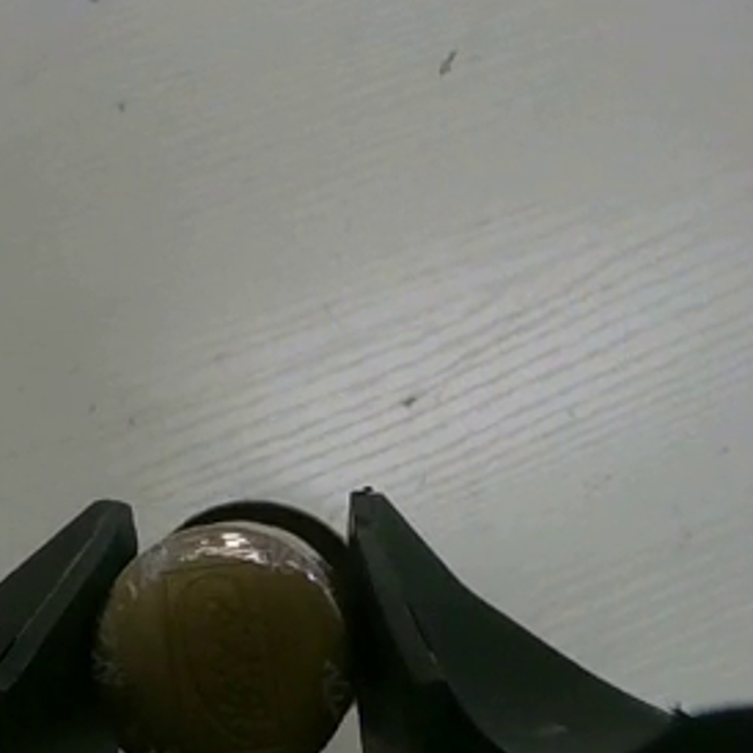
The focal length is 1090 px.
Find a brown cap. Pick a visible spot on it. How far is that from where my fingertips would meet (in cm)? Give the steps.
Where the fingertips would meet: pixel (240, 523), depth ≈ 14.9 cm
Brown cap: pixel (221, 636), depth ≈ 11.2 cm
Forward = object depth - fingertip depth = 11.2 - 14.9 = -3.7 cm
Right of the fingertips ≈ -0.1 cm
Down from the fingertips ≈ 0.7 cm
Total distance = sqrt(forward^2 + right^2 + down^2) = sqrt((-3.7)^2 + (-0.1)^2 + 0.7^2) = 3.8 cm
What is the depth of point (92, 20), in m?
0.291
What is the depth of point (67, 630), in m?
0.105
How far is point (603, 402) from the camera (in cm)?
26.8
